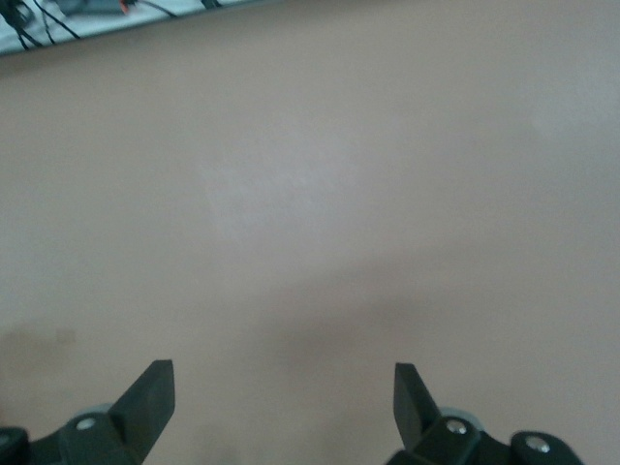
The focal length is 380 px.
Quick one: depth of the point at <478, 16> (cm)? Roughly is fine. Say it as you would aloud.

Fifty-nine centimetres.

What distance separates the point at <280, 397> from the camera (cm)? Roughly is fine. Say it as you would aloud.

Sixty-two centimetres.

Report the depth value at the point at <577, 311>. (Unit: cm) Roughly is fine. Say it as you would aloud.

Sixty-two centimetres.

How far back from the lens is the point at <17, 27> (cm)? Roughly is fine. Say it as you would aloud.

Fifty-eight centimetres.

